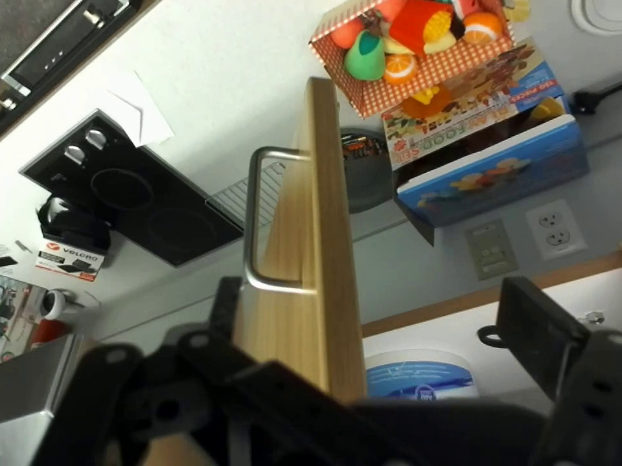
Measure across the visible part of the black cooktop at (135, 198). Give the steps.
Real size ≈ 48.7 cm
Endpoints: (59, 141), (207, 252)
Size in pixels = √((207 − 59)² + (252 − 141)²) = 185 px
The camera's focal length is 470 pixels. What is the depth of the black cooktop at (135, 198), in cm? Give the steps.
Depth = focal length × real size ÷ size in pixels = 470 × 48.7 ÷ 185 = 123.7 cm
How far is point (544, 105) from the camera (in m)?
0.73
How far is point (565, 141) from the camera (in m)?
0.73
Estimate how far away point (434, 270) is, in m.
0.96
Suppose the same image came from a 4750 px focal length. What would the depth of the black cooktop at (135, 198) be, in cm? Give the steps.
Depth = focal length × real size ÷ size in pixels = 4750 × 48.7 ÷ 185 = 1250.4 cm
